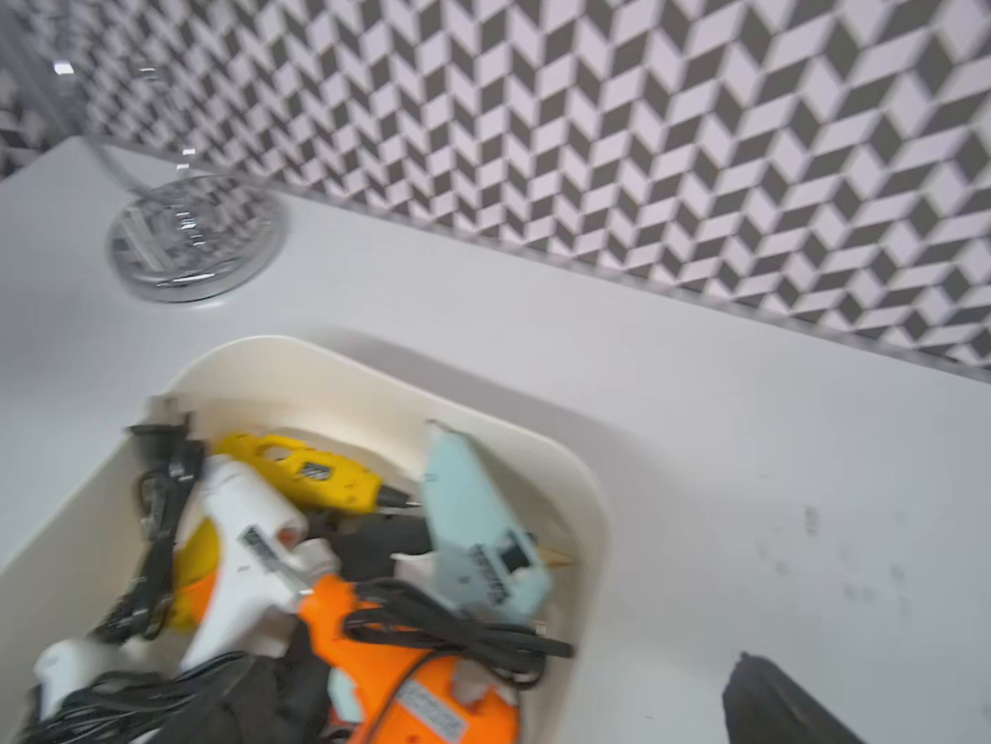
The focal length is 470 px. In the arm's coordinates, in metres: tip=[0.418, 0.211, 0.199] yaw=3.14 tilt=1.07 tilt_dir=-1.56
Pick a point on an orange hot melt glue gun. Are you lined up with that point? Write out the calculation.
Orange hot melt glue gun: pixel (422, 716)
Spot straight below the gripper: (469, 709)
Offset right in the image ~ -0.018 m
Offset up in the image ~ -0.003 m
Image right, in the arm's axes = (cos(yaw), sin(yaw)) = (cos(3.14), sin(3.14)) = (-1.000, 0.002)
Image up, in the arm's axes = (-sin(yaw), cos(yaw)) = (-0.002, -1.000)
Move = offset right * image right + offset up * image up = -0.018 * (-1.000, 0.002) + (-0.003) * (-0.002, -1.000) = (0.018, 0.003) m
New position = tip + move = (0.418, 0.211) + (0.018, 0.003) = (0.436, 0.214) m
Length of the move = sqrt(0.018**2 + 0.003**2) = 0.018 m
Lined up (within 0.02 m)? 0.018 < 0.02, so yes
